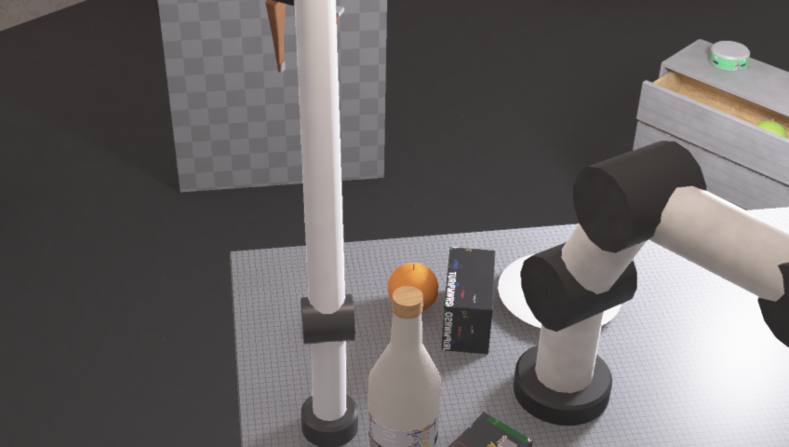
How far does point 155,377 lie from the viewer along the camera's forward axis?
2.394 metres

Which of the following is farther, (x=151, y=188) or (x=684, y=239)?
(x=151, y=188)

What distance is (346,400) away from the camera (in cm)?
133.3

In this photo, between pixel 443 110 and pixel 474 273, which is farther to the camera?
pixel 443 110

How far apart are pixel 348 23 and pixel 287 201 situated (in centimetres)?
50.8

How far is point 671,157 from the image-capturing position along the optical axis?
1.123 meters

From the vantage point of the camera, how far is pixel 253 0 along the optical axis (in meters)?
2.653

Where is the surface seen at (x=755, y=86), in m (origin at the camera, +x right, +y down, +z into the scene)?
(0.782, -0.298, 2.395)

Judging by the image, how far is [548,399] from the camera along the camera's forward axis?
52.83 inches

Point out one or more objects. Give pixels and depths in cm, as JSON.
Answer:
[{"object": "box", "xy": [468, 301], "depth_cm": 142.0}]

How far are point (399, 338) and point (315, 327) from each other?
0.145m

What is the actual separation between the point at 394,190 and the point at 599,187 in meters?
1.875

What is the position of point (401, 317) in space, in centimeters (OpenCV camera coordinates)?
(0.7, 9.1, 108.0)

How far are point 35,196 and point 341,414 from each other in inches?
73.54

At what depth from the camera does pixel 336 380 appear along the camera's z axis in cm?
127.0

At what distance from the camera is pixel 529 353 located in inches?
55.35

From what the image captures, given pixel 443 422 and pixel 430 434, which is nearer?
pixel 430 434

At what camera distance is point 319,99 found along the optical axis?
111.4 cm
